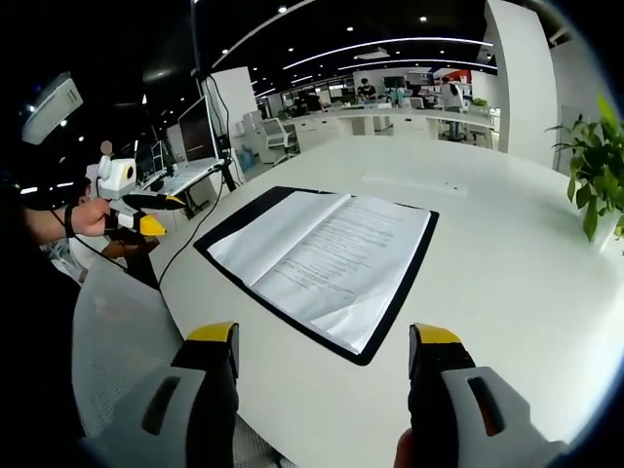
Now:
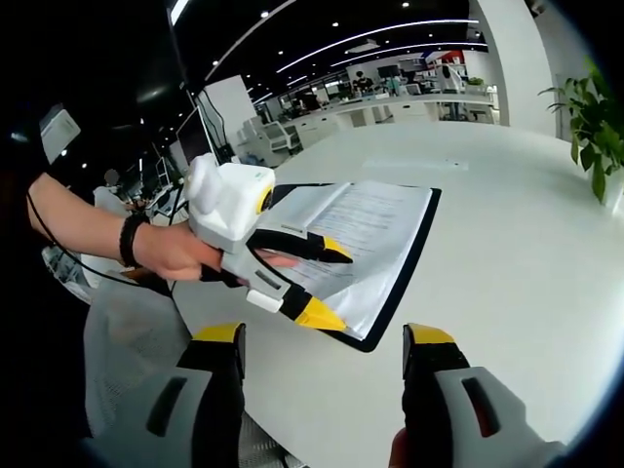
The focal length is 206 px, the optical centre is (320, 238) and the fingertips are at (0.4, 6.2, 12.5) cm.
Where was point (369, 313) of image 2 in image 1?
[365, 330]
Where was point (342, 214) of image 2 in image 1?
[342, 228]
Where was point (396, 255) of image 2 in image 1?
[394, 273]
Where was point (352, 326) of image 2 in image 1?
[349, 341]
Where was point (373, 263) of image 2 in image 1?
[371, 278]
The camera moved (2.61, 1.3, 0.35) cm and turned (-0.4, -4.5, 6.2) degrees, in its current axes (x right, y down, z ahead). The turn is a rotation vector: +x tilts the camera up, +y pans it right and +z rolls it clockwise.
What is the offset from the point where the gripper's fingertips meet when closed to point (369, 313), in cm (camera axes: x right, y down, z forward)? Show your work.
In image 1: (365, 330)
Lens distortion: too large to triangulate
Depth by eye ≈ 20.1 cm
Right of the camera ≈ 5.1 cm
Down from the camera ≈ 7.9 cm
Offset = (right, down, depth) − fingertips = (5.1, 7.9, 20.1) − (0.4, 6.2, 12.5) = (4.7, 1.7, 7.6) cm
Between the fingers? no
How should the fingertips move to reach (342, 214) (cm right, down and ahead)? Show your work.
In image 1: (342, 228)
Lens distortion: small
With the camera's turn undone = (342, 228) rotated by (0.4, 4.5, -6.2) degrees = (357, 223)
Disparity in x = 357 − 342 = 15 px
Pixels from centre = 357 − 320 = 37 px
Depth = (focal length × move right − pixels from centre × move ahead) / disparity = (206 × 2.61 − 37 × 0.35) / 15 = (537.66 − 12.95) / 15 = 524.71 / 15 = 35.0 cm
Right of the camera ≈ 3.9 cm
Down from the camera ≈ -4.0 cm
Offset = (right, down, depth) − fingertips = (3.9, -4.0, 35.0) − (0.4, 6.2, 12.5) = (3.5, -10.2, 22.5) cm
Between the fingers? no
